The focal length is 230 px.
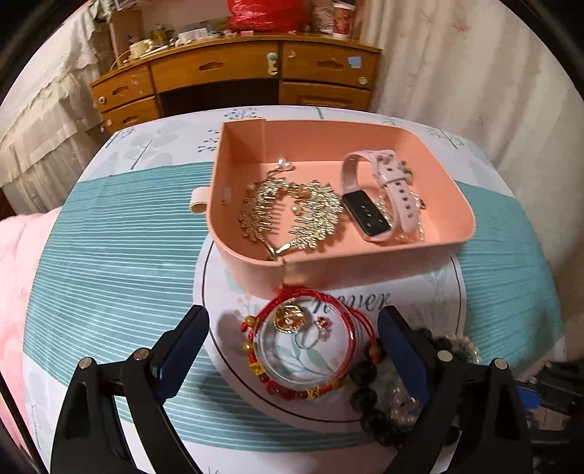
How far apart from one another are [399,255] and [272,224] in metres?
0.090

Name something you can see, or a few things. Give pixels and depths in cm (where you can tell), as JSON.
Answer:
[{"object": "black bead bracelet", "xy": [365, 397]}, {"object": "pink tray", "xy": [431, 255], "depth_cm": 11.9}, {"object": "teal-striped tablecloth", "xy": [109, 255], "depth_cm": 14.4}, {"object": "gold hair comb", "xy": [292, 215]}, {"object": "wooden desk", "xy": [237, 73], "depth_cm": 59.9}, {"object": "pink bed", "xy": [14, 248]}]

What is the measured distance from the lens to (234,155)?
0.180 meters

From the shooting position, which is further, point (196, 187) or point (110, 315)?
point (196, 187)

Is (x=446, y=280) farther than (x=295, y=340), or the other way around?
(x=446, y=280)

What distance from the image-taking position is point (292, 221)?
0.164m

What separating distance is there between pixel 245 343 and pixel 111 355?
0.331ft

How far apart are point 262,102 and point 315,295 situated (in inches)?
32.94

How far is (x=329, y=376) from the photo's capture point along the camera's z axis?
111 mm

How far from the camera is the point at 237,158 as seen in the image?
0.183 metres

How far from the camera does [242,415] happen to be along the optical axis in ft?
0.319

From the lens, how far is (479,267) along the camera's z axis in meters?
0.151

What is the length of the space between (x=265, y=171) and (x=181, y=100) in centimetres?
81.4

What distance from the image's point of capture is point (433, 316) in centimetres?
13.0

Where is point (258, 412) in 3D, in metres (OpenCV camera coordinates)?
(-0.018, 0.092, 0.099)

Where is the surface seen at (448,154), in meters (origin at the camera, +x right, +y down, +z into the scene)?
(0.226, -0.134, 0.244)

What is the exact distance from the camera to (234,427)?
0.093 m

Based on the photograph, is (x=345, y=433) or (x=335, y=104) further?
(x=335, y=104)
